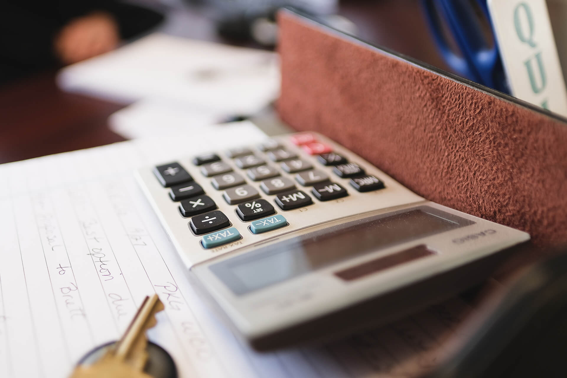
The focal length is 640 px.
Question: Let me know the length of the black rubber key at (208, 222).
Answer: Roughly 13 millimetres at its longest.

